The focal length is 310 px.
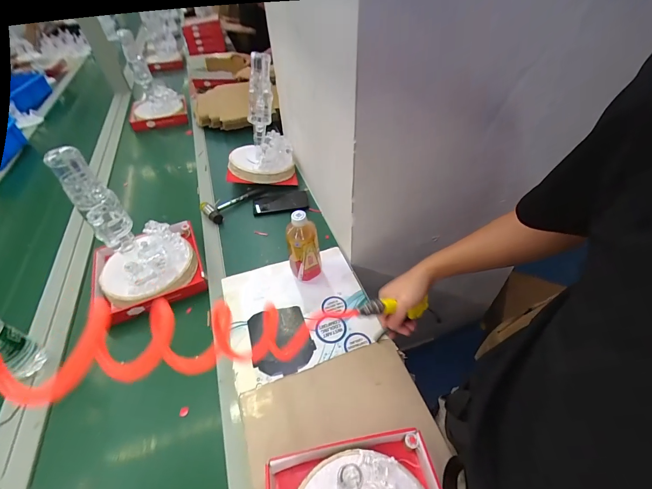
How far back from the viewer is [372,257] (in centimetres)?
77.6

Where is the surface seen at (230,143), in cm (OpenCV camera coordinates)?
(-39.2, -41.6, 126.2)

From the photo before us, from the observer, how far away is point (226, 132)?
128.3 cm

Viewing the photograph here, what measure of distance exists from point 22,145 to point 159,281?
3.860 ft

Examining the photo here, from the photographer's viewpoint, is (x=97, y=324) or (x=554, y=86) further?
(x=554, y=86)

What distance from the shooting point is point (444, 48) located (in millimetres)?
431

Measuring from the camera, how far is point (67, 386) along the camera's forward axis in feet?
0.67

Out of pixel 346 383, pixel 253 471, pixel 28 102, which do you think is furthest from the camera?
pixel 28 102

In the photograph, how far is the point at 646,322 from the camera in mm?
363

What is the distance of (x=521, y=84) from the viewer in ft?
1.86

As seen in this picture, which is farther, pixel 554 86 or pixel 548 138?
pixel 548 138

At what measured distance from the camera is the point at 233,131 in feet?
4.16

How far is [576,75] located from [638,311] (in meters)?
0.47

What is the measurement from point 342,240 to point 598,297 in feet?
1.63

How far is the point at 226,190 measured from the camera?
0.97 metres

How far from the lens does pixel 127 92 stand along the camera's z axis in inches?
64.63

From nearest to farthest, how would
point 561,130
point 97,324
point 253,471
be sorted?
point 97,324, point 253,471, point 561,130

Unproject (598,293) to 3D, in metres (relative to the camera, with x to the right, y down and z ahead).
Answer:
(0.338, 0.060, 0.379)

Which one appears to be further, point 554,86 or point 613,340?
point 554,86

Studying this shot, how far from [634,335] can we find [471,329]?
3.391ft

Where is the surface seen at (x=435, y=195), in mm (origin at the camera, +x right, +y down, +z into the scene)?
(277, -125, 778)

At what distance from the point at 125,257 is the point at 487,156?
85.3 cm

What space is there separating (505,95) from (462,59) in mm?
152
